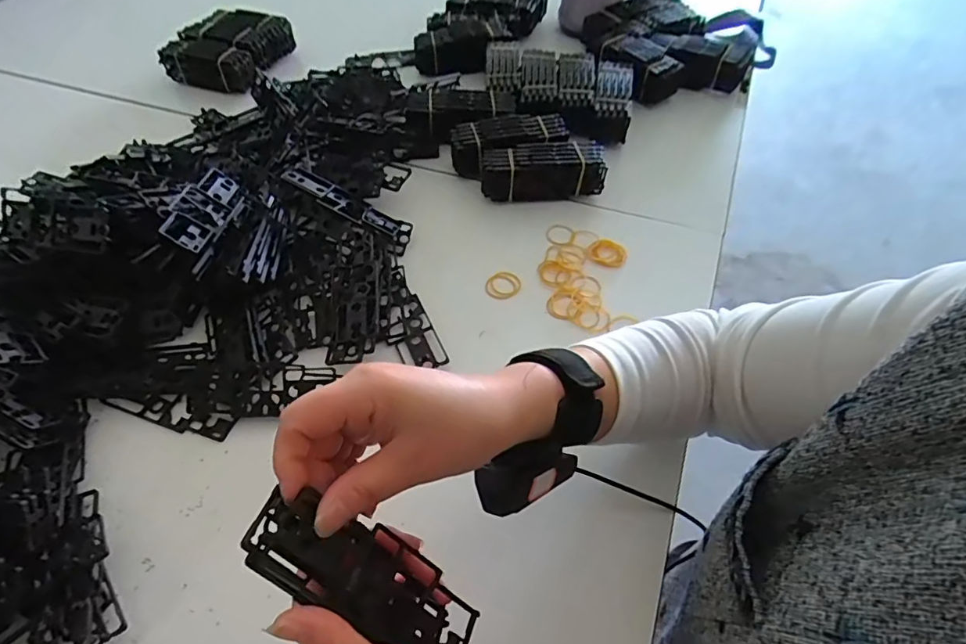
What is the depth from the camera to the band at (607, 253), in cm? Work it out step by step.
Edges: (588, 253), (627, 253)
Physical size parallel to the image plane ≈ 4.0 cm
Size in pixels = 627 - 588 = 39 px
Focal length ≈ 510 px
Distance from the camera = focal length * physical size / size in pixels = 510 * 4.0 / 39 = 52.3 cm
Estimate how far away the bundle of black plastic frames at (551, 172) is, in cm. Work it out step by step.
Edges: (480, 175), (607, 169)
Physical size parallel to the image plane ≈ 13.7 cm
Size in pixels = sqrt((607 - 480)^2 + (175 - 169)^2) = 127 px
Distance from the camera = focal length * physical size / size in pixels = 510 * 13.7 / 127 = 55.0 cm
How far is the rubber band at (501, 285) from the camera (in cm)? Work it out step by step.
Edges: (485, 285), (521, 285)
Physical size parallel to the image plane ≈ 3.5 cm
Size in pixels = 521 - 485 = 36 px
Distance from the camera = focal length * physical size / size in pixels = 510 * 3.5 / 36 = 49.6 cm
